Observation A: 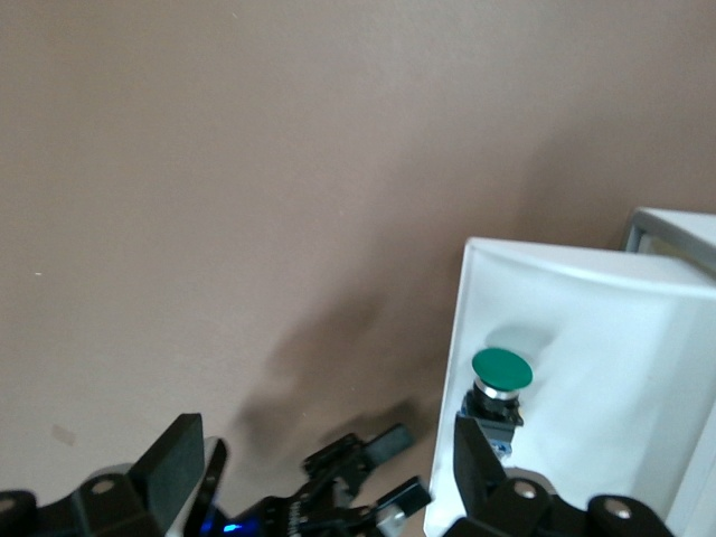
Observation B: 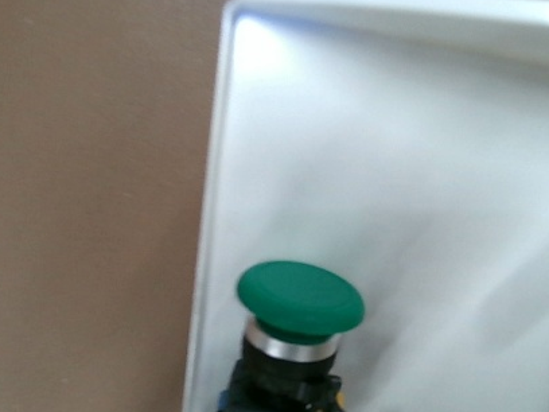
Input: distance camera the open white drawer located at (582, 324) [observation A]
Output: 10.5 inches.
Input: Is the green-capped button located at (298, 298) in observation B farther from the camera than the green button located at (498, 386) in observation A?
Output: No.
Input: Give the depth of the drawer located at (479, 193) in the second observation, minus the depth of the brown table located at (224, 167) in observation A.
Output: -8.3 inches.
